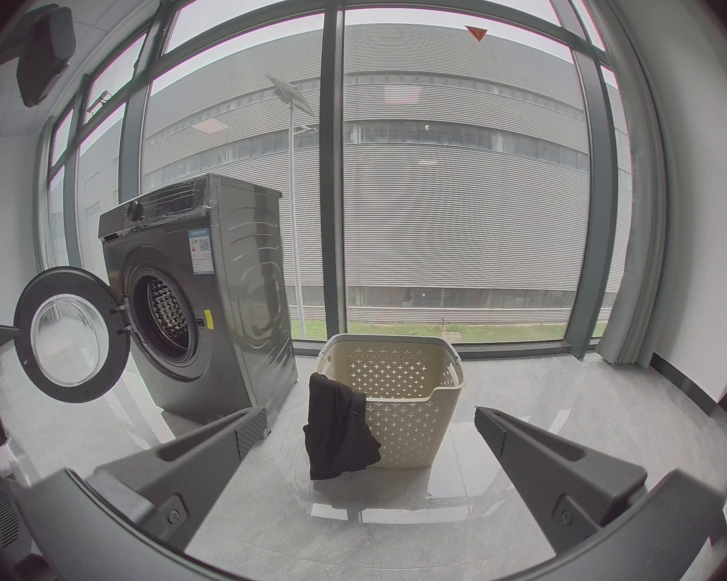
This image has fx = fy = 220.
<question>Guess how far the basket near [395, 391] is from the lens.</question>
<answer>74.5 cm</answer>
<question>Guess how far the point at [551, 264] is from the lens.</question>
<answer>101.2 cm</answer>
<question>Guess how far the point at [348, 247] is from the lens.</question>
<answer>107.9 cm</answer>
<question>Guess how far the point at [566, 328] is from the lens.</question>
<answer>110.6 cm</answer>
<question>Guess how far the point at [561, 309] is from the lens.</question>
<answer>108.0 cm</answer>
